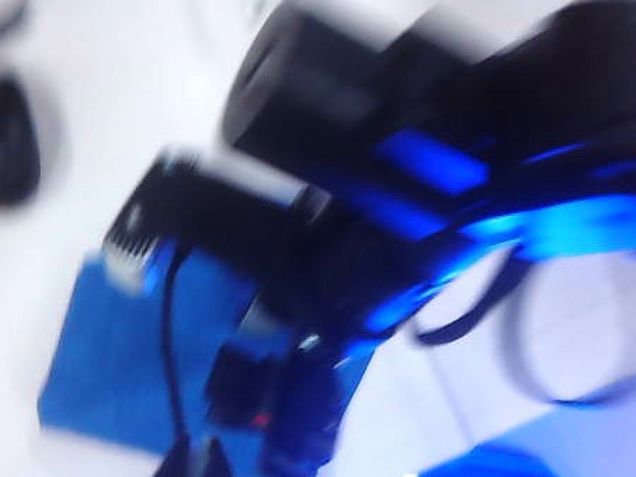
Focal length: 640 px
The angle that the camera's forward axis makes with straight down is 17°.
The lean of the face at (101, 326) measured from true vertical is 79°.
